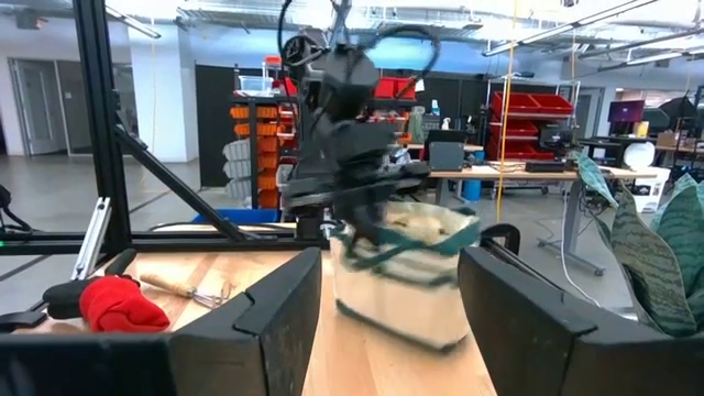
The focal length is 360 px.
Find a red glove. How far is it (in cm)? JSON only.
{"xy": [116, 307], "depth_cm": 39.5}
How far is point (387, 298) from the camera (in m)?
0.422
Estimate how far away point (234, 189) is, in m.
2.801
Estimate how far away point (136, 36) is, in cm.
458.4
